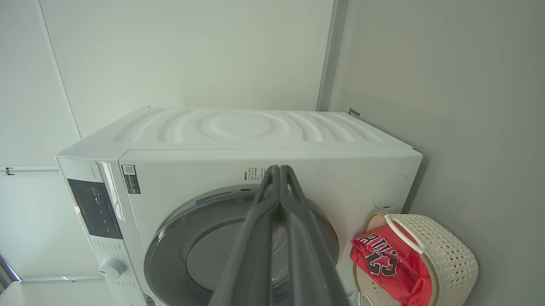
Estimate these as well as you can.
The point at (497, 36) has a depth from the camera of 25.6 cm.
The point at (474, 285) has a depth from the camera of 29.3 cm.
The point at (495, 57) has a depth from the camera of 26.0 cm.
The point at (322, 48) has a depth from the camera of 66.1 cm.
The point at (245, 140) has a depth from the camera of 34.8 cm.
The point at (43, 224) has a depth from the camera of 73.5 cm.
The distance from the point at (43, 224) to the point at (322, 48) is 117.4 cm.
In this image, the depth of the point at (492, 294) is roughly 27.2 cm.
